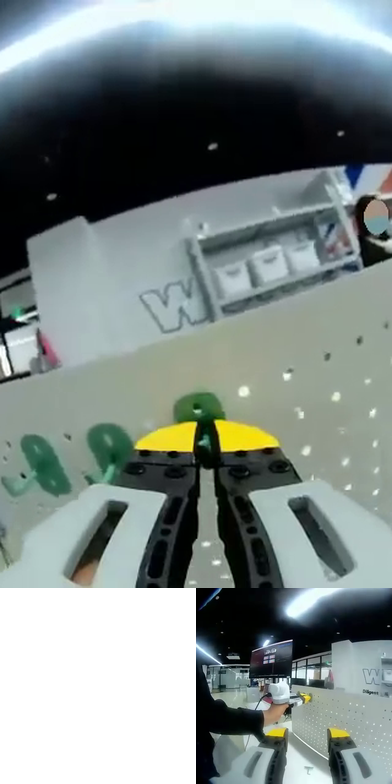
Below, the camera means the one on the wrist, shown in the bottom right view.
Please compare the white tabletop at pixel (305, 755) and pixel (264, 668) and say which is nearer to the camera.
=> the white tabletop at pixel (305, 755)
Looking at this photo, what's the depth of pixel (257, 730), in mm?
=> 272 mm
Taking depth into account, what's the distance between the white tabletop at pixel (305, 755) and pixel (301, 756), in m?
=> 0.021 m
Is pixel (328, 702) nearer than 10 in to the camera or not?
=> no
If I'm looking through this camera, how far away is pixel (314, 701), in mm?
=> 393 mm
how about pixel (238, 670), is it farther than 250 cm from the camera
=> yes
